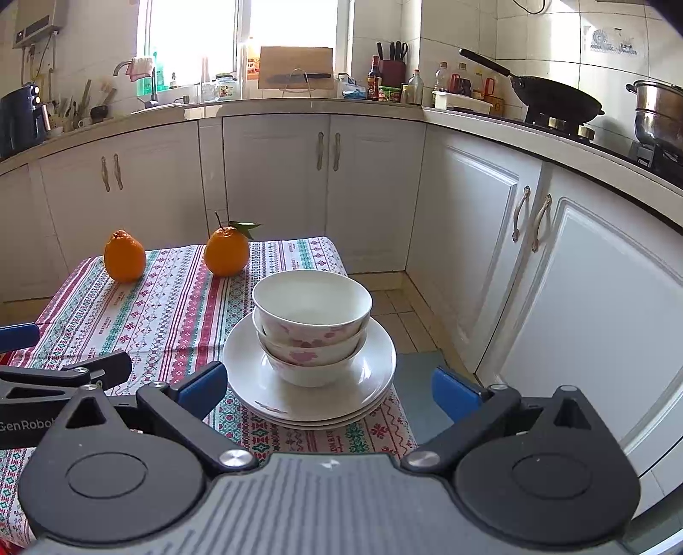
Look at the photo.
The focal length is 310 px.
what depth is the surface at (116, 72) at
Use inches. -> Roughly 35.5 in
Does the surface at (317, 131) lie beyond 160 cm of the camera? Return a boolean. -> False
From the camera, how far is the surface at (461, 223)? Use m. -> Roughly 0.940 m
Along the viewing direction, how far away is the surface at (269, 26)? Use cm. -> Roughly 116.9 cm
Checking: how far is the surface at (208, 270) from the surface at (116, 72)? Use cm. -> Roughly 123.8 cm
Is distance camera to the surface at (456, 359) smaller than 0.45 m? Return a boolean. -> False
